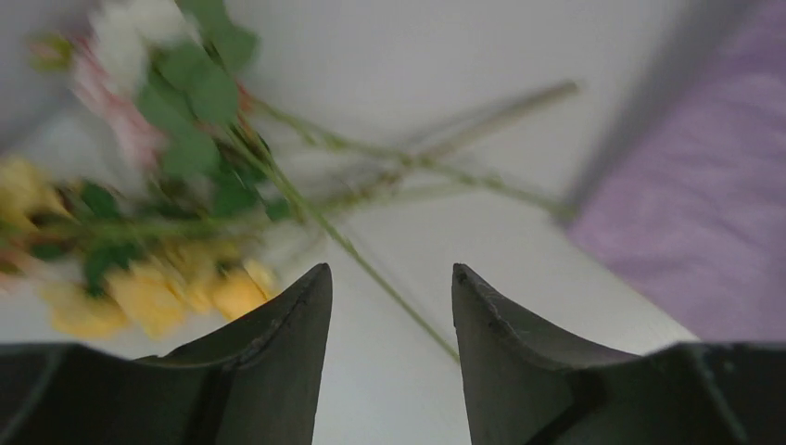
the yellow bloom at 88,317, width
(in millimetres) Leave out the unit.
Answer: 32
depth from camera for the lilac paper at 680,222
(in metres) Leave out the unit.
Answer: 0.308
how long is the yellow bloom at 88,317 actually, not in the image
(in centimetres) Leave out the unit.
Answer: 6.3
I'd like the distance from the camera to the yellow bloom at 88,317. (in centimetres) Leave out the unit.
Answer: 30.8
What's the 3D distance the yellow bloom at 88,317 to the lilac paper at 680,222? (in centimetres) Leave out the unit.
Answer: 46.8
